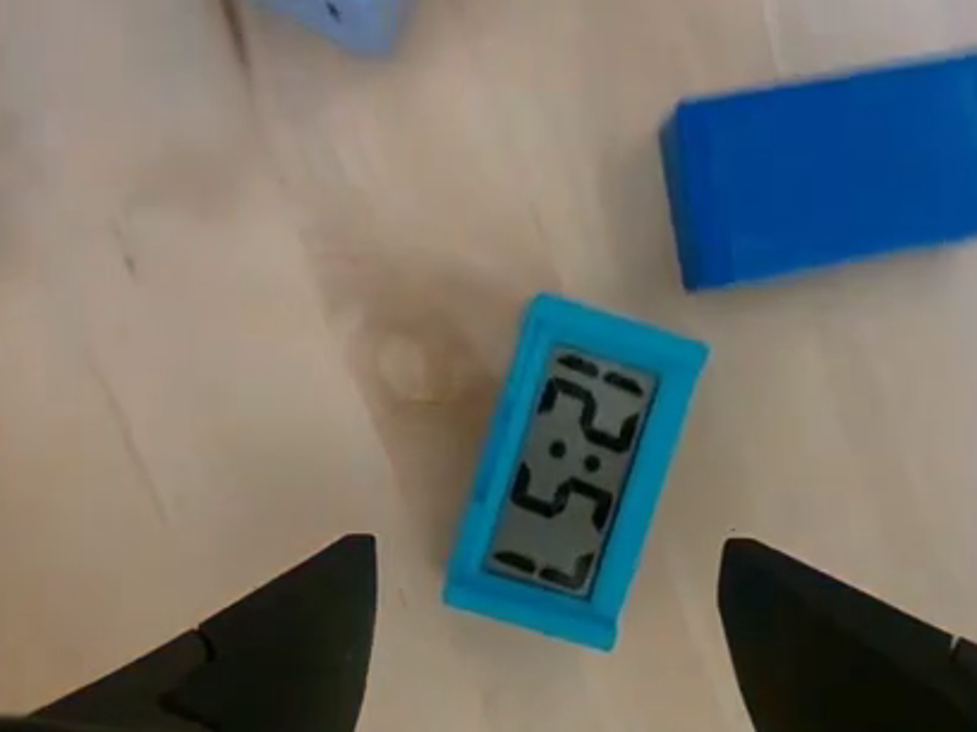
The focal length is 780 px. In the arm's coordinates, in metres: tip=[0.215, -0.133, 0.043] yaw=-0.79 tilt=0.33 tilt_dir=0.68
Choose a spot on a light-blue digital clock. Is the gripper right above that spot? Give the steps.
Light-blue digital clock: pixel (573, 465)
Spot straight below the gripper: (518, 525)
Offset right in the image ≈ 0.011 m
Offset up in the image ≈ 0.012 m
Image right, in the arm's axes = (cos(yaw), sin(yaw)) = (cos(-0.79), sin(-0.79)) = (0.704, -0.710)
Image up, in the arm's axes = (-sin(yaw), cos(yaw)) = (0.710, 0.704)
Move = offset right * image right + offset up * image up = 0.011 * (0.704, -0.710) + 0.012 * (0.710, 0.704) = (0.016, 0.001) m
New position = tip + move = (0.215, -0.133) + (0.016, 0.001) = (0.231, -0.132) m
Length of the move = sqrt(0.016^2 + 0.001^2) = 0.016 m
Lined up (within 0.02 m)? 0.016 < 0.02, so yes
